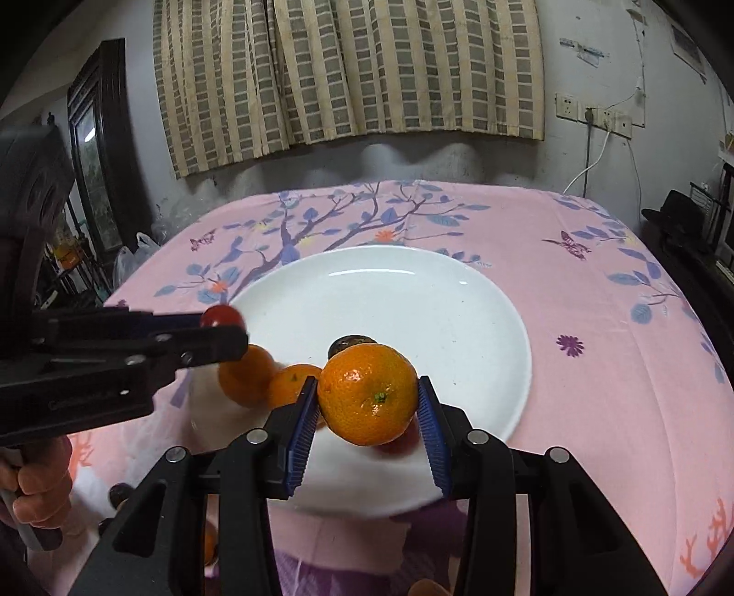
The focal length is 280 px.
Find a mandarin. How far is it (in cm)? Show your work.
Pixel: (368, 385)
Endpoints: (318, 394), (417, 394)
Size in the image = 417 - 318 = 99 px
Actual size ≈ 4.0 cm
Depth = focal length * actual size / size in the image = 280 * 4.0 / 99 = 11.3 cm
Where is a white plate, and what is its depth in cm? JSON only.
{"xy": [421, 303], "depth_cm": 24.9}
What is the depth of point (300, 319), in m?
0.257
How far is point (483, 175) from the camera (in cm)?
82.3
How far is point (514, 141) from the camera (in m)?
0.712
